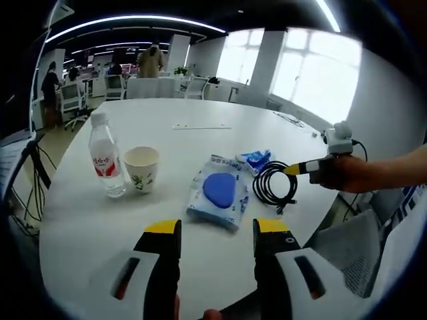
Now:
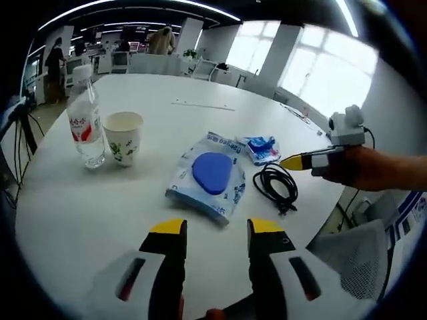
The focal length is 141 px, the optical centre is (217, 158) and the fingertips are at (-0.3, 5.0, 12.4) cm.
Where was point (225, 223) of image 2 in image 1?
[235, 229]
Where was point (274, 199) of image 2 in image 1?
[274, 202]
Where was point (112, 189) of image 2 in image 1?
[138, 214]
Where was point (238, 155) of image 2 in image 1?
[239, 172]
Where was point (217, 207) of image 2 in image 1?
[228, 218]
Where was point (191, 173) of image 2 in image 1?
[203, 192]
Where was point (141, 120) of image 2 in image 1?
[156, 154]
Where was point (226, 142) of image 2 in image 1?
[228, 162]
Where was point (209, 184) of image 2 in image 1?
[219, 200]
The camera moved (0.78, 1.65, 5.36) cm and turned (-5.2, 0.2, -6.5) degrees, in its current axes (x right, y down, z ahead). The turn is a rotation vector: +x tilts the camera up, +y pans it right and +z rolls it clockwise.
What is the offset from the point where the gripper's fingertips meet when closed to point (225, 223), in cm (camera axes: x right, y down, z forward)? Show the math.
Same point in image 1: (235, 229)
Lens distortion: small
Without the rotation = (235, 229) rotated by (5.2, -0.2, 6.5) degrees = (227, 215)
Disparity in y = 215 − 223 = -8 px, too small to triangulate
Depth by eye ≈ 19.2 cm
Right of the camera ≈ 1.1 cm
Down from the camera ≈ 9.4 cm
From the fingertips = (right, down, depth) − fingertips = (1.1, 9.4, 19.2) − (-0.3, 5.0, 12.4) = (1.4, 4.4, 6.8) cm
Is that point where the fingertips would close? no
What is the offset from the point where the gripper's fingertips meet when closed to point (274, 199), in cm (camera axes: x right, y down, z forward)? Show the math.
Same point in image 1: (274, 202)
Lens distortion: small
Without the rotation = (274, 202) rotated by (5.2, -0.2, 6.5) degrees = (267, 194)
Disparity in x = 267 − 274 = -7 px, too small to triangulate
Depth by eye ≈ 26.4 cm
Right of the camera ≈ 11.7 cm
Down from the camera ≈ 8.2 cm
From the fingertips = (right, down, depth) − fingertips = (11.7, 8.2, 26.4) − (-0.3, 5.0, 12.4) = (12.0, 3.2, 14.0) cm
Is that point where the fingertips would close? no
